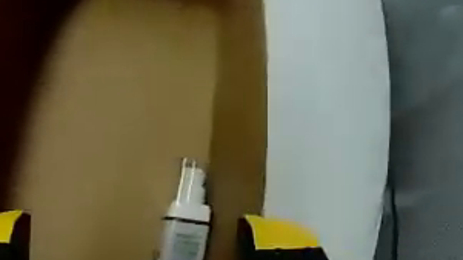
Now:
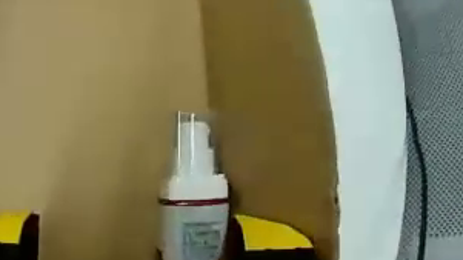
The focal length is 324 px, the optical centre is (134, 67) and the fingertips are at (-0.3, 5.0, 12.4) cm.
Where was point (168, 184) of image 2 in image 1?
[170, 206]
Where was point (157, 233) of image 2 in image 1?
[158, 239]
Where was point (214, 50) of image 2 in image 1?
[218, 119]
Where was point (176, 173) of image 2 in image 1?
[176, 199]
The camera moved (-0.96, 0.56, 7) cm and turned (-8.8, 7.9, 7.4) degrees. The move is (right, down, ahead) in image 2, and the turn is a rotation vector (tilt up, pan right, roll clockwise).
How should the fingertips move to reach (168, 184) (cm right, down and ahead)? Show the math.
In image 1: (170, 206)
Lens distortion: too large to triangulate
Estimated depth: about 12.8 cm
Right of the camera: about 1.4 cm
Down from the camera: about 4.9 cm
Offset = (right, down, depth) - fingertips = (1.4, 4.9, 12.8) - (-0.3, 5.0, 12.4) = (1.7, -0.1, 0.4) cm
If I closed now, would that point be between the fingertips? yes
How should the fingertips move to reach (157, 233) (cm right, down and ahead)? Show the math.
In image 1: (158, 239)
Lens distortion: too large to triangulate
Estimated depth: about 13.9 cm
Right of the camera: about 1.1 cm
Down from the camera: about 7.8 cm
Offset = (right, down, depth) - fingertips = (1.1, 7.8, 13.9) - (-0.3, 5.0, 12.4) = (1.4, 2.8, 1.5) cm
If I closed now, would that point be between the fingertips? no
